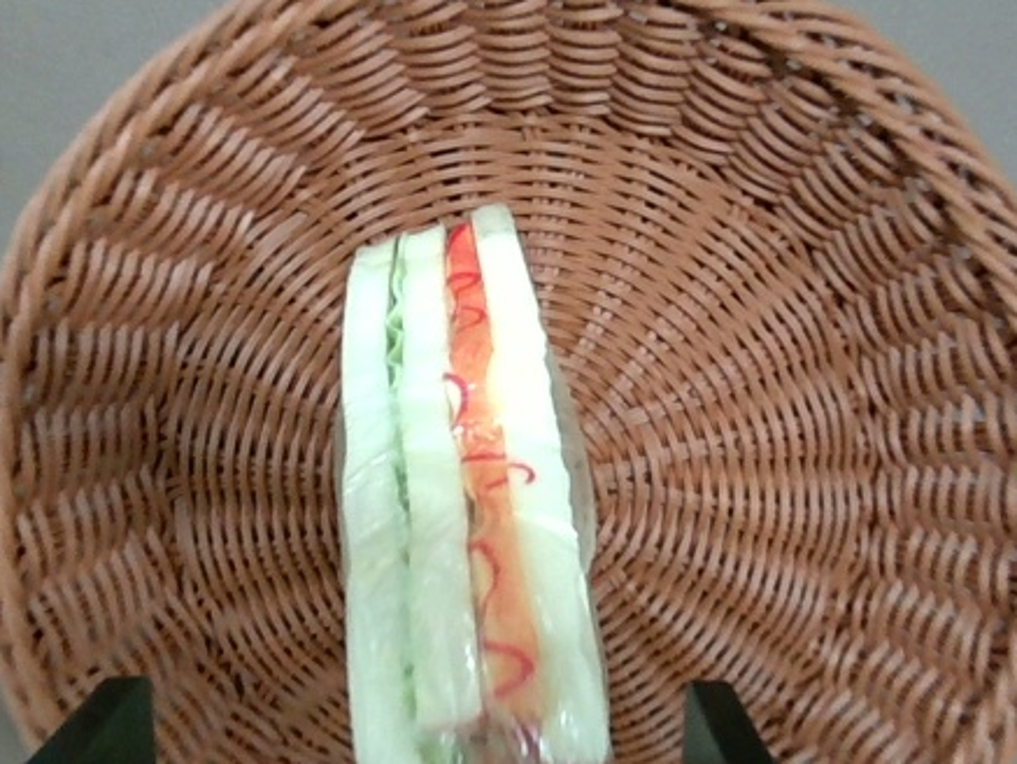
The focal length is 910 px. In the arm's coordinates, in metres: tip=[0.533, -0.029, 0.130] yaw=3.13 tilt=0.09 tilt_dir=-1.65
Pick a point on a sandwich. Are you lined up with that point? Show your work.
Sandwich: pixel (461, 536)
Where the gripper would land: (426, 693)
Error right in the image ≈ 0.007 m
Error up in the image ≈ 0.025 m
Image right, in the arm's axes = (cos(yaw), sin(yaw)) = (cos(3.13), sin(3.13)) = (-1.000, 0.012)
Image up, in the arm's axes = (-sin(yaw), cos(yaw)) = (-0.012, -1.000)
Move = error right * image right + error up * image up = 0.007 * (-1.000, 0.012) + 0.025 * (-0.012, -1.000) = (-0.007, -0.025) m
Target = tip + move = (0.533, -0.029) + (-0.007, -0.025) = (0.526, -0.054) m
Distance to move = sqrt((-0.007)^2 + (-0.025)^2) = 0.026 m
Lined up (within 0.02 m)? 0.026 >= 0.02, so no
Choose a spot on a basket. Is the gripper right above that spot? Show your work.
Basket: pixel (813, 299)
Where the gripper would land: (426, 693)
Error right in the image ≈ 0.109 m
Error up in the image ≈ 0.075 m
Image right, in the arm's axes = (cos(yaw), sin(yaw)) = (cos(3.13), sin(3.13)) = (-1.000, 0.012)
Image up, in the arm's axes = (-sin(yaw), cos(yaw)) = (-0.012, -1.000)
Move = error right * image right + error up * image up = 0.109 * (-1.000, 0.012) + 0.075 * (-0.012, -1.000) = (-0.110, -0.074) m
Target = tip + move = (0.533, -0.029) + (-0.110, -0.074) = (0.423, -0.103) m
Distance to move = sqrt((-0.110)^2 + (-0.074)^2) = 0.133 m
Lined up (within 0.02 m)? 0.133 >= 0.02, so no
